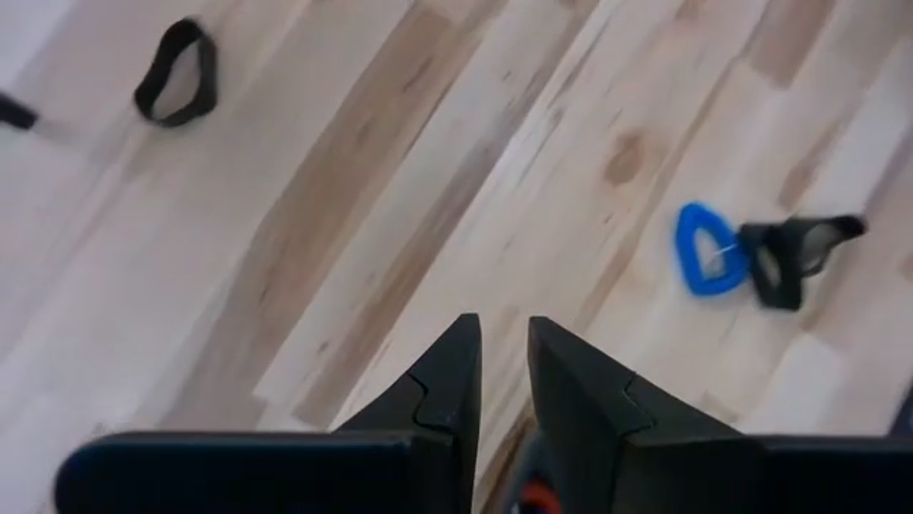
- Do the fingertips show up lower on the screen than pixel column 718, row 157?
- Yes.
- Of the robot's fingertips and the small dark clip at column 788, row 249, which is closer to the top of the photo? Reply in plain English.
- The small dark clip at column 788, row 249 is closer to the top edge than the robot's fingertips.
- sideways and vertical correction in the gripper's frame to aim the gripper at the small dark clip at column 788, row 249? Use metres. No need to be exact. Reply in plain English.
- In the end effector's frame, pointing the fingers straight at the small dark clip at column 788, row 249 calls for a shift of 0.19 meters right and 0.03 meters down.
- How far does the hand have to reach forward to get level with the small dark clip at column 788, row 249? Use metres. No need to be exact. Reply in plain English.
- The axial distance from the jaws to the small dark clip at column 788, row 249 is 0.16 meters.
